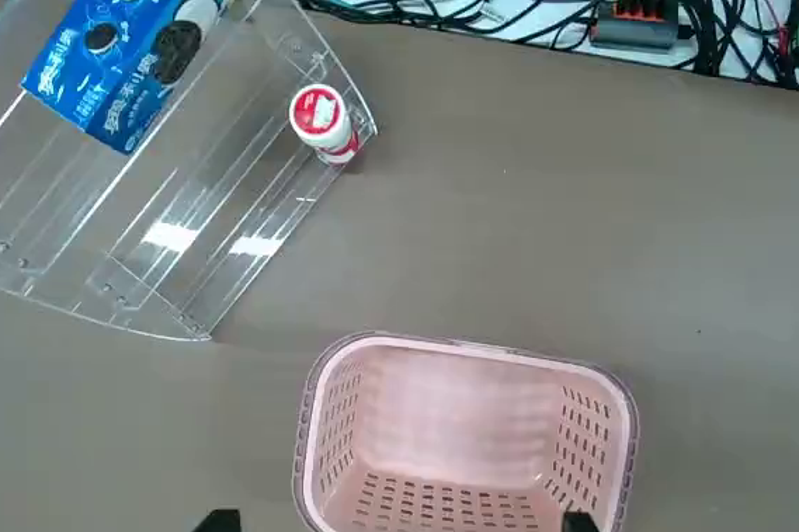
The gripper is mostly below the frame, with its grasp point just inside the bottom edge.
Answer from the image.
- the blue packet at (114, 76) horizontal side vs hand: left
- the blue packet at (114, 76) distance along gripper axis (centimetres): 24.7
